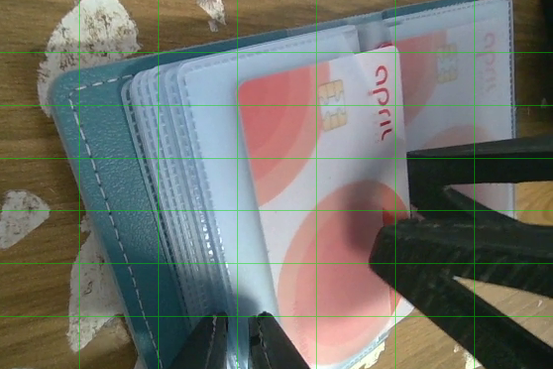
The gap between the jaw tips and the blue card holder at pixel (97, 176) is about 0.051 m.
